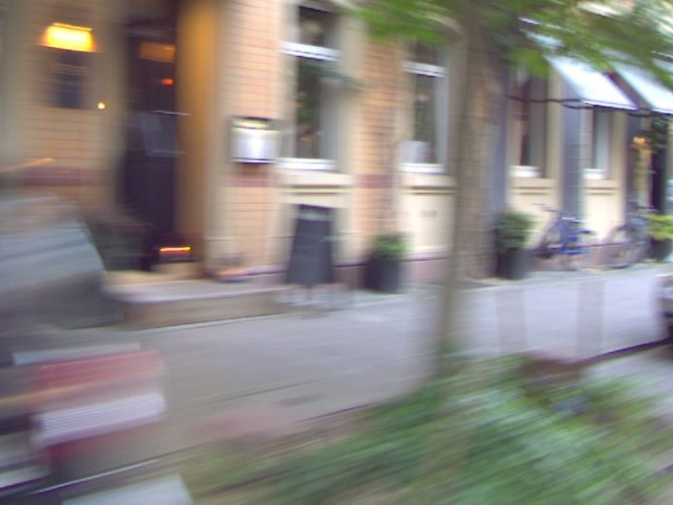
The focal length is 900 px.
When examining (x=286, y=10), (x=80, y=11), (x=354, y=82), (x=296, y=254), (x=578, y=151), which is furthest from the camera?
(x=578, y=151)

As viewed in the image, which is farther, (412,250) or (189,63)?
(412,250)

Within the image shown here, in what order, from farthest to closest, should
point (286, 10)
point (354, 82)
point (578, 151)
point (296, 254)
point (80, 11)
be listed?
1. point (578, 151)
2. point (354, 82)
3. point (286, 10)
4. point (296, 254)
5. point (80, 11)

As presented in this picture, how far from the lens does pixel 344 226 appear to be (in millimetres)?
8687

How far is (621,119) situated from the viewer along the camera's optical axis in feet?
52.0

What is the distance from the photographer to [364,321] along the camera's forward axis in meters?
8.21

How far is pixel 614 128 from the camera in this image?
15.9 m

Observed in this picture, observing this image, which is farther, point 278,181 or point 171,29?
point 278,181

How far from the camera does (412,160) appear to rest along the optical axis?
38.1 ft

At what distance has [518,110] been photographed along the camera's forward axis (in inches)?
519

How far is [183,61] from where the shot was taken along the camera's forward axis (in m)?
8.86

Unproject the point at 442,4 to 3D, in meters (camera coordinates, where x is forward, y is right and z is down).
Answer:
(11.54, 1.27, -2.95)

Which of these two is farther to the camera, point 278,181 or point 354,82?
point 354,82

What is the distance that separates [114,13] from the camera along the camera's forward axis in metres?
7.55

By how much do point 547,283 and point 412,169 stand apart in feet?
6.75

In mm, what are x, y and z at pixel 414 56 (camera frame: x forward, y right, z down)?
(11362, 925, -2309)

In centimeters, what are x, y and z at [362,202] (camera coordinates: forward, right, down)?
(1053, 27, -55)

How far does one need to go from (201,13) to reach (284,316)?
9.91ft

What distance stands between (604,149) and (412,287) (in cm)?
668

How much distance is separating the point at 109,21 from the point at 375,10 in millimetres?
2387

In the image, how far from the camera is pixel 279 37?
30.3ft

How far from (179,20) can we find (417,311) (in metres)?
3.55

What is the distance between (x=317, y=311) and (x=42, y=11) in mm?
3602
